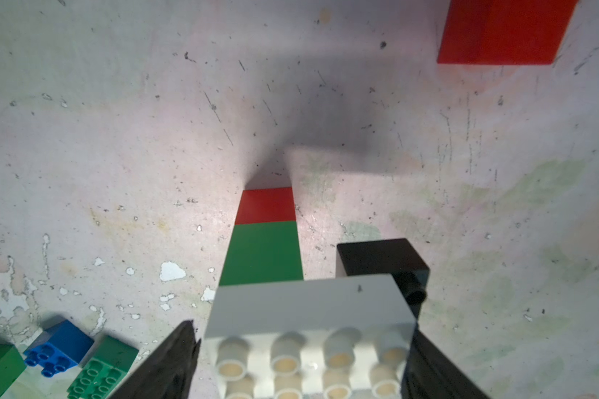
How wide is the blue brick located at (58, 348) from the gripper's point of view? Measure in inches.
Roughly 1.6in

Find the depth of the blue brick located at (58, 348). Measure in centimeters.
Roughly 20.1cm

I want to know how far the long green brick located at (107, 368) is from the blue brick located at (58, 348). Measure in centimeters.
Roughly 4.1cm

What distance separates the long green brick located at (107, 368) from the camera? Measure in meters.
Roughly 0.210m

